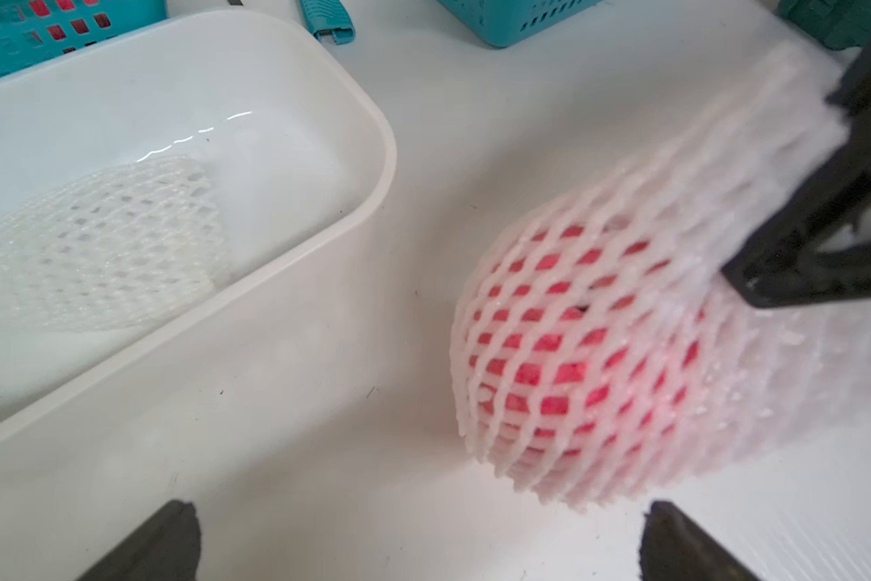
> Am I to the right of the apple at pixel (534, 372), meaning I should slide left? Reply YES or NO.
NO.
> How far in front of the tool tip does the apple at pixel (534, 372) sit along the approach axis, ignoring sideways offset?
3.8 centimeters.
